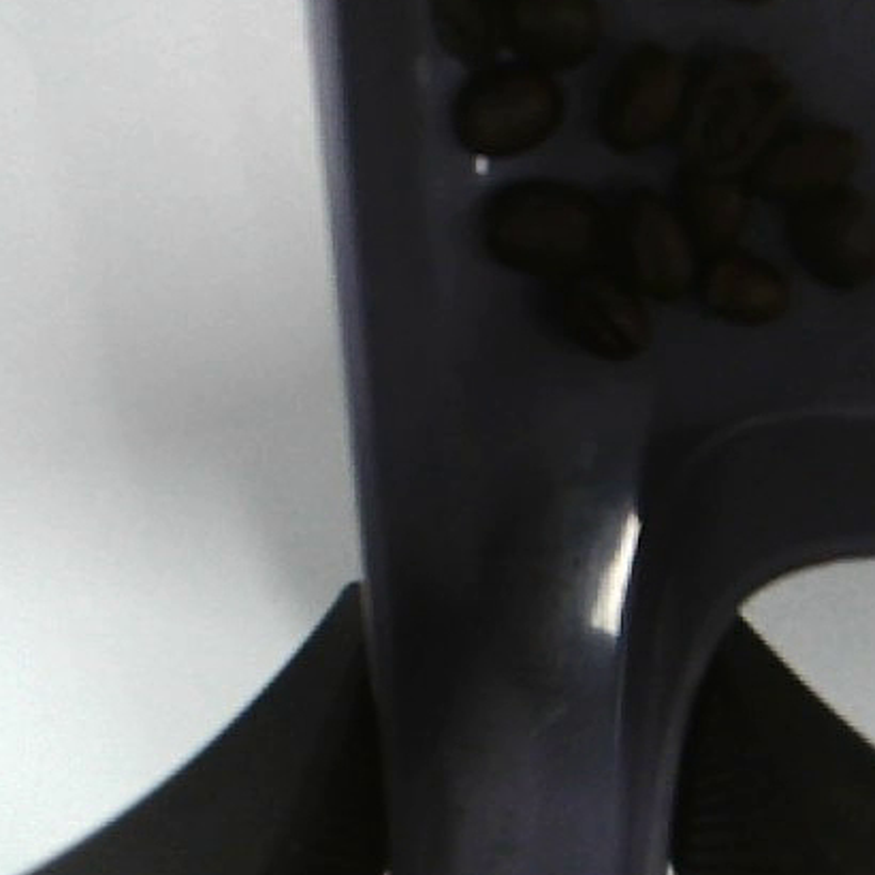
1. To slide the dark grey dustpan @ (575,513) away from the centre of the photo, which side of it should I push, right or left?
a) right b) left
b
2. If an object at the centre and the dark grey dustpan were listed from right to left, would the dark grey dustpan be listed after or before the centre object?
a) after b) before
b
